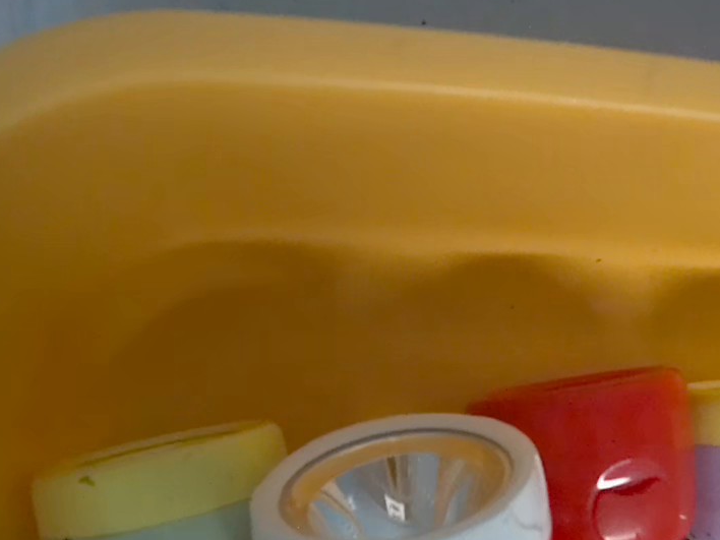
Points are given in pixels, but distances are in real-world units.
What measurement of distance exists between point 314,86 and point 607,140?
0.044 meters

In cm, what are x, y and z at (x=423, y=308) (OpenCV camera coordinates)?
(1.5, 1.0, 16.1)

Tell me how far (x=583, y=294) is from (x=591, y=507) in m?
0.059

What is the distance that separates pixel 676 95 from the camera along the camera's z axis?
9.9 cm

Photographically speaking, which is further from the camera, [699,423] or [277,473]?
[699,423]

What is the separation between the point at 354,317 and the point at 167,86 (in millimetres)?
74

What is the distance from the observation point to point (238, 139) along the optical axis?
0.110 meters

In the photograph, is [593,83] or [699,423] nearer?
[593,83]

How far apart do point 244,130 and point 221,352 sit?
0.207ft

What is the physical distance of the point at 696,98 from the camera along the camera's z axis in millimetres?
99

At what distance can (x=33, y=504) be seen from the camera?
124mm

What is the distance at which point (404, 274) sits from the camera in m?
0.160

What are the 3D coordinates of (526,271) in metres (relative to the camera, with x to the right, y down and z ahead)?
(0.040, 0.001, 0.162)

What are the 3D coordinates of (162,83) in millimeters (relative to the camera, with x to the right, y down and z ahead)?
(-24, -20, 96)

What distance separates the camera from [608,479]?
11.7 cm

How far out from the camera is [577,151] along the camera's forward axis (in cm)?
11.0

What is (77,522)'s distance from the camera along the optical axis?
11.4 centimetres

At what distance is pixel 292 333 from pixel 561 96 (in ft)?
0.270

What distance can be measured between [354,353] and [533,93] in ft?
0.253

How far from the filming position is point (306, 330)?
15.9 cm
